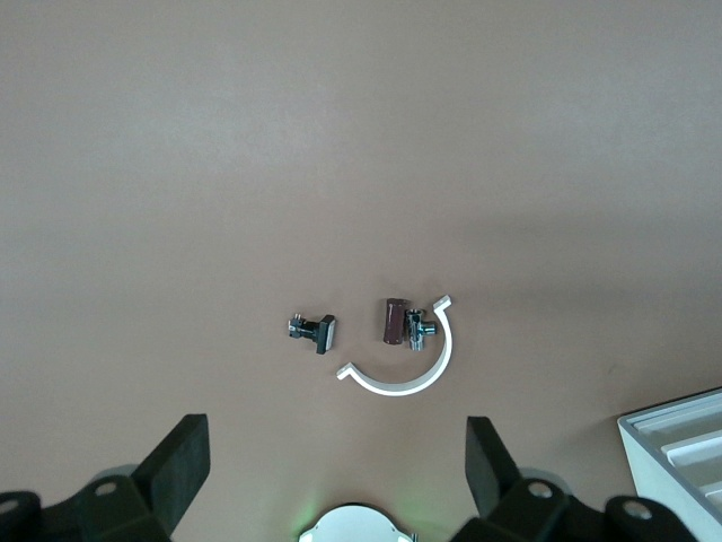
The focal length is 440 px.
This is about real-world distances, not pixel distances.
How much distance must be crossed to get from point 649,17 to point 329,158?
42.9cm

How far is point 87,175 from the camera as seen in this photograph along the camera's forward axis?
608 millimetres

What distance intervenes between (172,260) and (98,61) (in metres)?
0.28

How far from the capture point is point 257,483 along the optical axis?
0.72 meters

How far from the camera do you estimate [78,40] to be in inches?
22.28

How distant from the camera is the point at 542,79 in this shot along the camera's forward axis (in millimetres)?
553

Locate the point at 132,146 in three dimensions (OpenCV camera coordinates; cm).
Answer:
(-31.8, -17.8, 59.6)

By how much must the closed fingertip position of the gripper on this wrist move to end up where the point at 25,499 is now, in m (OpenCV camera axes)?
(-0.073, -0.008, -0.058)

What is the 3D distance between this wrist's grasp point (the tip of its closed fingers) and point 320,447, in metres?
0.57

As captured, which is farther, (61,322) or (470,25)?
(61,322)

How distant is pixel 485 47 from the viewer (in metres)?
0.55

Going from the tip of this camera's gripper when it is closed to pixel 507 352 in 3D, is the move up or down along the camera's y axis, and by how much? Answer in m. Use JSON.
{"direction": "down", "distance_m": 0.051}

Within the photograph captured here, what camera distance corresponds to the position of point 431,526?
0.72 m

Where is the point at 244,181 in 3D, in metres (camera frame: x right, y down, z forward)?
(-0.165, -0.130, 0.600)

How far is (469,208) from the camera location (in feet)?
1.95

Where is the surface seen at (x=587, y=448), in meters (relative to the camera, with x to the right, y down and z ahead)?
(0.347, 0.269, 0.675)

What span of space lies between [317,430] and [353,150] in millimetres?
428

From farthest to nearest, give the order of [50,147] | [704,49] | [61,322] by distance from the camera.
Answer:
1. [61,322]
2. [50,147]
3. [704,49]

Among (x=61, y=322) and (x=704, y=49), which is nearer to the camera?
(x=704, y=49)

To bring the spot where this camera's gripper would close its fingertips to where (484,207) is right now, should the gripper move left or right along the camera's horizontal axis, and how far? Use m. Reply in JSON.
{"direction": "right", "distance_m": 0.173}

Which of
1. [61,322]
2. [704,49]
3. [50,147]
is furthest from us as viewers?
[61,322]

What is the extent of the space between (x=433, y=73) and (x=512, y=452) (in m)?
0.57

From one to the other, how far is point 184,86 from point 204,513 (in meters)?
0.67

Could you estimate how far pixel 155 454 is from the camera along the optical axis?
0.406ft

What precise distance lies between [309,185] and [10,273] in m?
0.47

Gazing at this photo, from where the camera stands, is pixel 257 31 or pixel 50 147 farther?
pixel 50 147

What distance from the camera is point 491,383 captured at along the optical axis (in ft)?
2.15
